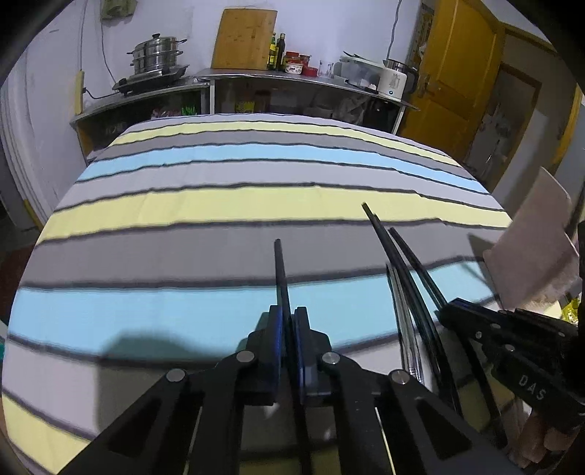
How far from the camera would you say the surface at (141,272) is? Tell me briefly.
128 mm or so.
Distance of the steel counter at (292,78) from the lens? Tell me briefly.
I'd say 773 mm.
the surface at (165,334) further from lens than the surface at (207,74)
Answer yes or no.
no
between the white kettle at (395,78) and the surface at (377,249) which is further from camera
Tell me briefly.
the white kettle at (395,78)
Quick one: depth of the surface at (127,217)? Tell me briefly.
Maybe 156 mm.
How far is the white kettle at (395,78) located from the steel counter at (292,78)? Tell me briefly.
548 mm or so.
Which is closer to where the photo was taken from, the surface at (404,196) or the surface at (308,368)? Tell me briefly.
The surface at (308,368) is nearer the lens.
